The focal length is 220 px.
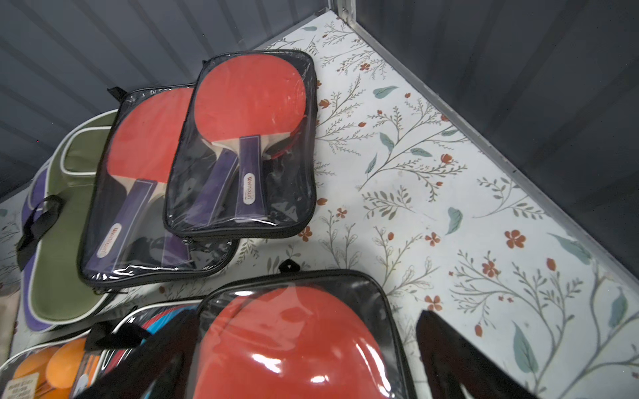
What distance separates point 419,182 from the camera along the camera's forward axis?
0.258 meters

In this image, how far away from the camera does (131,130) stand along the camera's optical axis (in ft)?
0.968

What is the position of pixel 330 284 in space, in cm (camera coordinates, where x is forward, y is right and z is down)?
(20.1, 0.9, 7.1)

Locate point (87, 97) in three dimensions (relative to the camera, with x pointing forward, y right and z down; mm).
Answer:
(353, -386, -157)

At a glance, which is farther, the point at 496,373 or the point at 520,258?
the point at 520,258

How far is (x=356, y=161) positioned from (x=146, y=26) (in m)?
0.373

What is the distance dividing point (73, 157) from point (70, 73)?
0.424 ft

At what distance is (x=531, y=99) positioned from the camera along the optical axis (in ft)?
0.784

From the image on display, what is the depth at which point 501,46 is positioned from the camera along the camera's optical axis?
236 millimetres

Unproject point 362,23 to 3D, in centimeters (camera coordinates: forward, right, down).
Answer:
(41.3, 7.7, -30.2)

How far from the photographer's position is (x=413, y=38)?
1.085 ft

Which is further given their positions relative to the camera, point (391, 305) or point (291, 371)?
point (391, 305)

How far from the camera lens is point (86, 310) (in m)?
0.238

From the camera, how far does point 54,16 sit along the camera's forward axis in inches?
10.85

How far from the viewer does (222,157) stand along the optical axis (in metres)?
0.263

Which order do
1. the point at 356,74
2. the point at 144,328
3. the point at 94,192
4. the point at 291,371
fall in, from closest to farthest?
the point at 291,371 → the point at 144,328 → the point at 94,192 → the point at 356,74

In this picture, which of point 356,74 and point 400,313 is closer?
point 400,313

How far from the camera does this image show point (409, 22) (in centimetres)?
31.9

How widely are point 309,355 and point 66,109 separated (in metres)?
0.512

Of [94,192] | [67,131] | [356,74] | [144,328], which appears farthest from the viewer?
[67,131]

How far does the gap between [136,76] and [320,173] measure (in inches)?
14.28

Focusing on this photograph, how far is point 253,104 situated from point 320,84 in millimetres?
110

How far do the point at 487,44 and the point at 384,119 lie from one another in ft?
0.401
